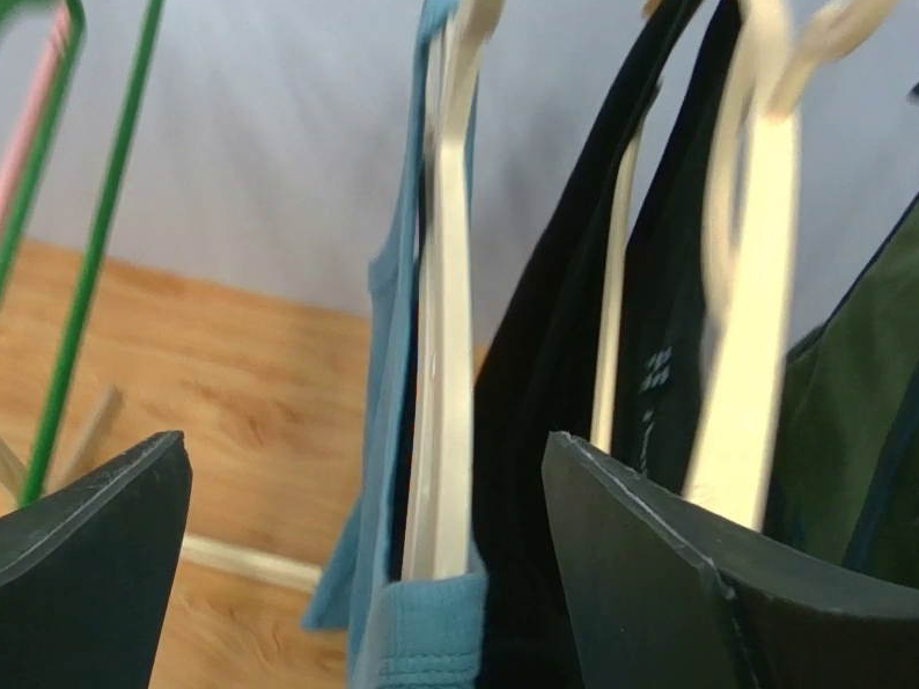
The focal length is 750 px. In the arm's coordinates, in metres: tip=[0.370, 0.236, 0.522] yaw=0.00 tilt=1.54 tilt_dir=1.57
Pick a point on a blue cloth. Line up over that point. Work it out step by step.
Blue cloth: at (411, 621)
Spot straight below the gripper: below the picture
Gap right in the picture ≈ 0.009 m
Gap up in the picture ≈ -0.027 m, after correcting for the viewing angle (in raw pixels, the point is above the landing spot)
Picture right, in the arm's axes = (cos(yaw), sin(yaw)) = (cos(0.00), sin(0.00)) = (1.000, 0.000)
Picture up, in the arm's axes = (-sin(yaw), cos(yaw)) = (0.000, 1.000)
Move = gap right × picture right + gap up × picture up = 0.009 × (1.000, 0.000) + (-0.027) × (0.000, 1.000) = (0.009, -0.027) m
Goal = tip + move = (0.370, 0.236) + (0.009, -0.027) = (0.379, 0.209) m
Length of the move = √(0.009² + (-0.027)²) = 0.028 m
Lined up to begin with (within 0.02 m)? 0.028 ≥ 0.02, so no
